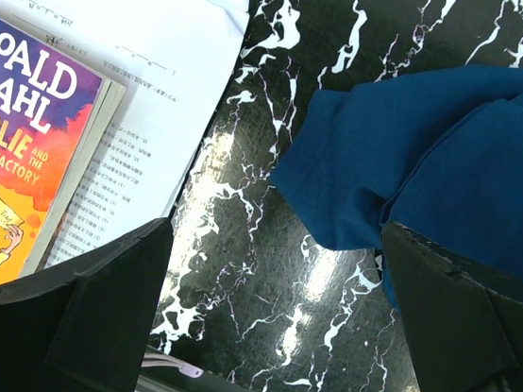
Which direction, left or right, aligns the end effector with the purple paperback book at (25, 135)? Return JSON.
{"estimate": "left"}
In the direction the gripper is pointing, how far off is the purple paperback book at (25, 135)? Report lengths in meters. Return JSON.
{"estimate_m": 0.115}
